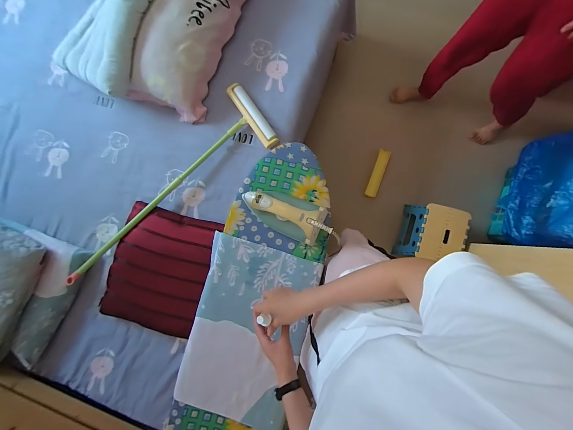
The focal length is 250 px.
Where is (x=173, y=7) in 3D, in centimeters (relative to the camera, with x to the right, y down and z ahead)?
(-36.9, -67.7, 80.5)

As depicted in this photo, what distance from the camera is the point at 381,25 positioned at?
1.457 meters

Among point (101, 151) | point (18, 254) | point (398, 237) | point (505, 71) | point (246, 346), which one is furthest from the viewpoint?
point (398, 237)

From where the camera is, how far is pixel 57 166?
95.6 centimetres

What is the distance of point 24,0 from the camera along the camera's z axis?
110.8 cm

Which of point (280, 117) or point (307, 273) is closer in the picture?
point (307, 273)

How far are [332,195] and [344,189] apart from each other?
8.2cm

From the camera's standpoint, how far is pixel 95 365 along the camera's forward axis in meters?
0.841

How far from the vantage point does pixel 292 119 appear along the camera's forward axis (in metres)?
0.954

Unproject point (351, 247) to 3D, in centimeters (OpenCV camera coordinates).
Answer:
(15.9, 8.0, 59.8)

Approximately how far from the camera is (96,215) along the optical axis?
1018mm

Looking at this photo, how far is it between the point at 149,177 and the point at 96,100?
15.74 inches

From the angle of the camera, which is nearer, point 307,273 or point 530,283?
point 530,283

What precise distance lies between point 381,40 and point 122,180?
164.0cm

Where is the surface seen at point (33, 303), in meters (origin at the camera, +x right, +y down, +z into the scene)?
(-0.816, 0.286, 0.793)

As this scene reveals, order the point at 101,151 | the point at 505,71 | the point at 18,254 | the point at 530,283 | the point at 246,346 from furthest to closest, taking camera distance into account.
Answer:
1. the point at 101,151
2. the point at 505,71
3. the point at 18,254
4. the point at 246,346
5. the point at 530,283

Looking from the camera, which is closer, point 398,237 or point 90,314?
point 90,314

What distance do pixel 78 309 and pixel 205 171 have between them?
66.4 cm

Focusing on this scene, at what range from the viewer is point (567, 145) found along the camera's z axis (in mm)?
916

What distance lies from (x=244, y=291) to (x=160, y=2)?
3.182 ft

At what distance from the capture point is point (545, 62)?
27.72 inches

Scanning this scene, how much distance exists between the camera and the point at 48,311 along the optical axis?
0.818m

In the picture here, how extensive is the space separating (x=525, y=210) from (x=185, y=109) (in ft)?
4.578
